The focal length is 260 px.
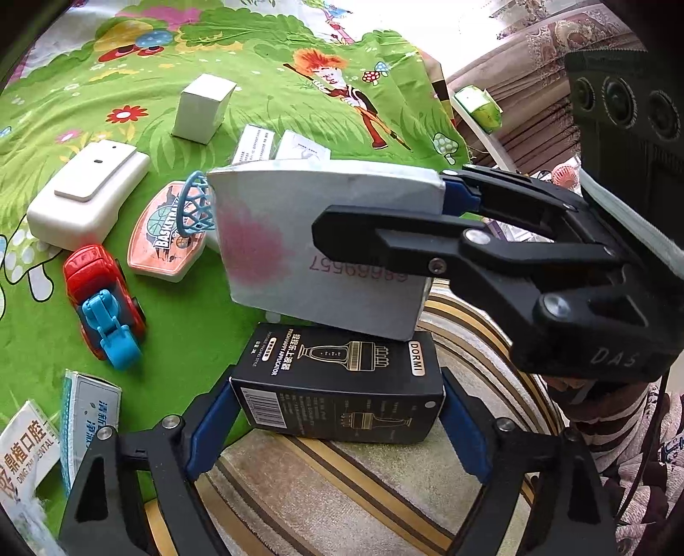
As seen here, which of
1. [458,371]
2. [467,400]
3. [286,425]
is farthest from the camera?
[458,371]

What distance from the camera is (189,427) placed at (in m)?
0.067

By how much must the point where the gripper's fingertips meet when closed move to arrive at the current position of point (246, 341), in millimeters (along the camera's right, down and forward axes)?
(-52, -9, 13)

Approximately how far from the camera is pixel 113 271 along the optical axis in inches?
3.66

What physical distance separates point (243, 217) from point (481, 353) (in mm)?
172

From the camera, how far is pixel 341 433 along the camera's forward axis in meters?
0.102

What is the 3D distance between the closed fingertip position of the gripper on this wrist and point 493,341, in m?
0.132

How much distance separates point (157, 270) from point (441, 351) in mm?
176

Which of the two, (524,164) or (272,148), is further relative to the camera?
(524,164)

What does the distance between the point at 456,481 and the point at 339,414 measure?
7.5cm

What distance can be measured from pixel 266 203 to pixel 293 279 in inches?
1.21

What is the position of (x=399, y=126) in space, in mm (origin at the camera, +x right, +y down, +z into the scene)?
(106, -291, 376)

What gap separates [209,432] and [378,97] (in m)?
0.504

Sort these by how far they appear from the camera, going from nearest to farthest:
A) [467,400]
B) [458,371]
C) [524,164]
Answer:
[467,400], [458,371], [524,164]

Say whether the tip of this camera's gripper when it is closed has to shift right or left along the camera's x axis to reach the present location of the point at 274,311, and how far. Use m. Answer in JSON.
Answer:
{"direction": "left", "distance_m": 0.027}

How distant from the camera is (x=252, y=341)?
0.367ft

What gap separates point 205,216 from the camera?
111 millimetres

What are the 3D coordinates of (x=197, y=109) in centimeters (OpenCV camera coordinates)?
(-10.2, -13.6, 13.6)

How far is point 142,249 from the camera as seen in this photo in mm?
112

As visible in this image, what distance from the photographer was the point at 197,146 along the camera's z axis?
16.4 centimetres

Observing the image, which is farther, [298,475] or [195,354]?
[195,354]

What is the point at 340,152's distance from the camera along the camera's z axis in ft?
0.850

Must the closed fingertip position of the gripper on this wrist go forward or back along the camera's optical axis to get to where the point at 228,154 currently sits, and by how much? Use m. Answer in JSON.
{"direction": "forward", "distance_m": 0.047}

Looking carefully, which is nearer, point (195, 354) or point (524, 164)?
point (195, 354)

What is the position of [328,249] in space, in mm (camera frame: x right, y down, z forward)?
(-3, -14, 82)

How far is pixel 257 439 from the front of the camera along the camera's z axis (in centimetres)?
11.5

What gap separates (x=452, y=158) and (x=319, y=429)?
51.4cm
